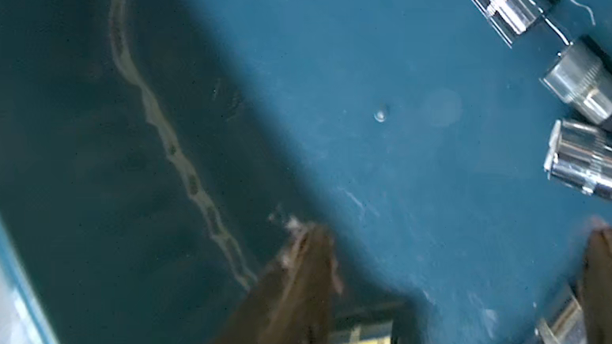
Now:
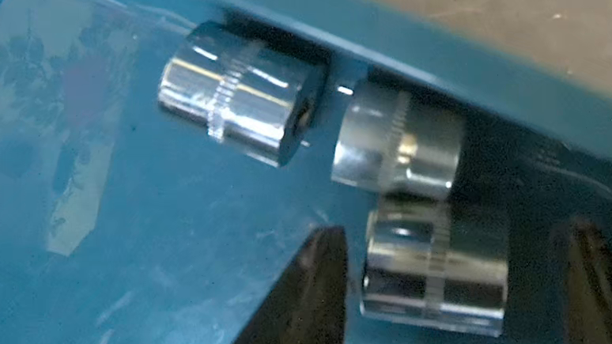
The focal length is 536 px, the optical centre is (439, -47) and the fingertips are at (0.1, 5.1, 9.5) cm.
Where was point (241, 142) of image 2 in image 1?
[499, 22]
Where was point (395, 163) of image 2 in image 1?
[582, 93]
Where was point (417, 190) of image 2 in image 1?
[586, 113]
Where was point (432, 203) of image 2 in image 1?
[593, 125]
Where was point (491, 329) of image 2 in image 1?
out of view
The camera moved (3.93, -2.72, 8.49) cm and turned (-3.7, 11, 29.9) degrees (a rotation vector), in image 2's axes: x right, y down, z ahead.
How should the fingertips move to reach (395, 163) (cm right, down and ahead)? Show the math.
Match in image 1: (582, 93)
Lens distortion: small
Corrected for the turn = (582, 93) rotated by (3.7, -11, -29.9) degrees = (518, -6)
Disparity in y = -6 - 163 = -169 px
Pixels from centre = -6 - (-47) = 41 px
Depth = (focal length * move down - pixels from centre * move ahead) / disparity = (536 * (-2.72) - 41 * 8.49) / (-169) = (-1457.92 - 348.09) / (-169) = -1806.01 / (-169) = 10.7 cm
Right of the camera: about -0.9 cm
Down from the camera: about 3.9 cm
From the fingertips = (right, down, depth) - fingertips = (-0.9, 3.9, 10.7) - (0.1, 5.1, 9.5) = (-1.0, -1.2, 1.2) cm
Between the fingers? no
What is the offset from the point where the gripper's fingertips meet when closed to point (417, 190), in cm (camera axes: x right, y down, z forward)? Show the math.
Match in image 1: (586, 113)
Lens distortion: small
Corrected for the turn = (586, 113) rotated by (3.7, -11, -29.9) degrees = (530, 8)
Disparity in y = 8 - 190 = -182 px
Pixels from centre = 8 - (-47) = 55 px
Depth = (focal length * move down - pixels from centre * move ahead) / disparity = (536 * (-2.72) - 55 * 8.49) / (-182) = (-1457.92 - 466.95) / (-182) = -1924.87 / (-182) = 10.6 cm
Right of the camera: about -0.4 cm
Down from the camera: about 4.4 cm
From the fingertips = (right, down, depth) - fingertips = (-0.4, 4.4, 10.6) - (0.1, 5.1, 9.5) = (-0.5, -0.7, 1.1) cm
Between the fingers? maybe
